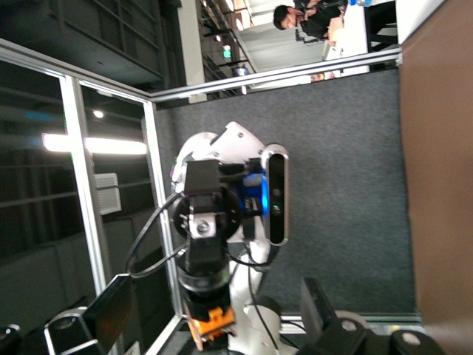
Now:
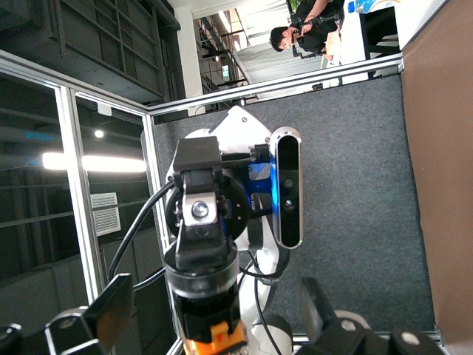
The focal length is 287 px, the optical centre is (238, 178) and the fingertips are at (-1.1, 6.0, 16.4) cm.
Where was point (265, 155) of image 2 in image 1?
[257, 168]
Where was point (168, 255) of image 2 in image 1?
[180, 261]
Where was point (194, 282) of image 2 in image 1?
[198, 281]
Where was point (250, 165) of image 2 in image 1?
[244, 177]
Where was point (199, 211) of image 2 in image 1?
[202, 227]
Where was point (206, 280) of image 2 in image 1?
[207, 280]
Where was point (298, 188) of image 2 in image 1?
[284, 198]
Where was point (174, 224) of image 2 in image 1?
[180, 225]
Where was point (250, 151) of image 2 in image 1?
[245, 164]
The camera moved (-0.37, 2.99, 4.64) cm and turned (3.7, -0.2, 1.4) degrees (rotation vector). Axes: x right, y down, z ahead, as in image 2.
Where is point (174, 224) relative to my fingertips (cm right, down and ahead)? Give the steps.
Match in image 1: (180, 225)
Lens distortion: small
Corrected for the turn = (180, 225) rotated by (-3.7, 0.2, -1.4) degrees = (182, 246)
Disparity in y = 246 - 224 = 22 px
Pixels from centre = 246 - 178 = 68 px
Depth = (focal length * move down - pixels from centre * move ahead) / disparity = (287 * 2.99 - 68 * 4.64) / 22 = (858.13 - 315.52) / 22 = 542.61 / 22 = 24.7 cm
Right of the camera = (x - centre x) * depth / focal length = (174 - 238) * 24.7 / 287 = -5.5 cm
Down from the camera = (y - centre y) * depth / focal length = (224 - 178) * 24.7 / 287 = 4.0 cm
From the fingertips = (right, down, depth) - fingertips = (-5.5, 4.0, 24.7) - (-1.1, 6.0, 16.4) = (-4.4, -2.0, 8.3) cm
Between the fingers? no
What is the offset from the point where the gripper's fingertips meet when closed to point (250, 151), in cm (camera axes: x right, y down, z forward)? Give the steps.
Match in image 1: (245, 164)
Lens distortion: small
Corrected for the turn = (245, 164) rotated by (-3.7, 0.2, -1.4) degrees = (246, 182)
Disparity in y = 182 - 151 = 31 px
Pixels from centre = 182 - 178 = 4 px
Depth = (focal length * move down - pixels from centre * move ahead) / disparity = (287 * 2.99 - 4 * 4.64) / 31 = (858.13 - 18.56) / 31 = 839.57 / 31 = 27.1 cm
Right of the camera = (x - centre x) * depth / focal length = (250 - 238) * 27.1 / 287 = 1.1 cm
Down from the camera = (y - centre y) * depth / focal length = (151 - 178) * 27.1 / 287 = -2.5 cm
From the fingertips = (right, down, depth) - fingertips = (1.1, -2.5, 27.1) - (-1.1, 6.0, 16.4) = (2.2, -8.5, 10.7) cm
Between the fingers? no
